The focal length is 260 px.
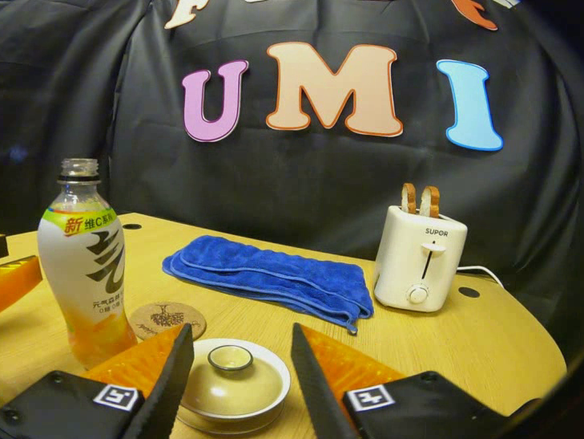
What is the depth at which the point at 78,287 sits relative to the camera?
0.376ft

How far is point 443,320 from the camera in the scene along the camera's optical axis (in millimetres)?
342

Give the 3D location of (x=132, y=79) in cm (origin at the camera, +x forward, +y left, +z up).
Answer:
(100.5, 83.6, 89.4)

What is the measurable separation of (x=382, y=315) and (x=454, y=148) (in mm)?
534

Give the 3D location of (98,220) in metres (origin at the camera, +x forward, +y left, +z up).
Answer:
(0.123, 0.117, -0.001)

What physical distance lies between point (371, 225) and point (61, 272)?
70.3cm

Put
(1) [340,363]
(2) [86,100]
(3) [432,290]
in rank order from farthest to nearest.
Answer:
(2) [86,100] > (3) [432,290] > (1) [340,363]

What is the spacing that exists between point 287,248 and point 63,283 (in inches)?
23.92

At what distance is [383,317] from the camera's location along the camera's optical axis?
35.9 cm

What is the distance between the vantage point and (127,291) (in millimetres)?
318

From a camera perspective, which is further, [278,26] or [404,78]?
[278,26]

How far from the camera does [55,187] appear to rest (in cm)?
84.8

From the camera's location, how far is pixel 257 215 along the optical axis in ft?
2.702

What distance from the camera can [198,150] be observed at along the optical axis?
2.910 ft

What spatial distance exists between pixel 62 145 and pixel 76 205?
1299 mm

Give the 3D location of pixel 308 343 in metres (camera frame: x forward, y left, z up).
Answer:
(0.122, -0.011, -0.074)

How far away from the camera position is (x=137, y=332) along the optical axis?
0.225m

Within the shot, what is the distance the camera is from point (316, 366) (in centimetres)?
9.8

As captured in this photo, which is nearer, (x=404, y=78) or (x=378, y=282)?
(x=378, y=282)

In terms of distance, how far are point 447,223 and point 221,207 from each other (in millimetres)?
719

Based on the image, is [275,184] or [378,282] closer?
[378,282]

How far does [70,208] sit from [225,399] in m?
0.165

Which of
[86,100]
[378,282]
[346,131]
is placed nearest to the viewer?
[378,282]
